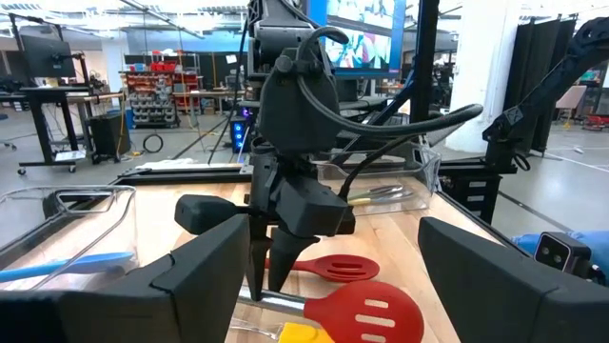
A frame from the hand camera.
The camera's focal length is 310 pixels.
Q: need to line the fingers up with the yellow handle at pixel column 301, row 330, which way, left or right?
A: Left.
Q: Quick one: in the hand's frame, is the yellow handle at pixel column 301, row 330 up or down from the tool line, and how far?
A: Down by 19.2cm.
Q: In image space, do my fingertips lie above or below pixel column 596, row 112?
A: Below.
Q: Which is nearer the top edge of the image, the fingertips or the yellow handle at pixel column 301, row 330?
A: The fingertips.
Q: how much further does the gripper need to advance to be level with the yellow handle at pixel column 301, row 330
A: 13.7cm.
